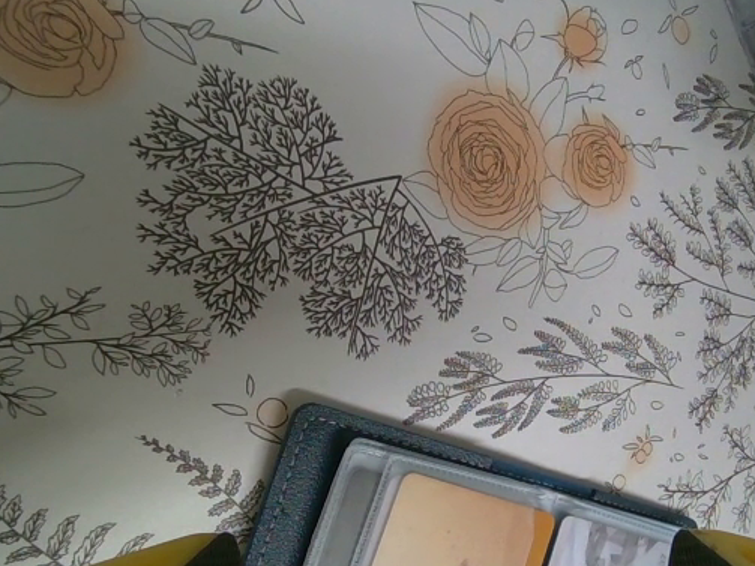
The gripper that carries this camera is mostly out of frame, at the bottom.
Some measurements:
Operator: Project the fingertip-to-card holder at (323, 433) vector onto the approach axis: how long is it?
Robot: roughly 4.7 cm
Operator: The tan card at (457, 565) — how far ahead of the fingertips along the approach axis?
Robot: roughly 4.3 cm
Operator: how much do we translate the arm in the plane perpendicular to the gripper's axis to target the tan card at (457, 565)
Robot: 0.2 cm right, then 4.7 cm down
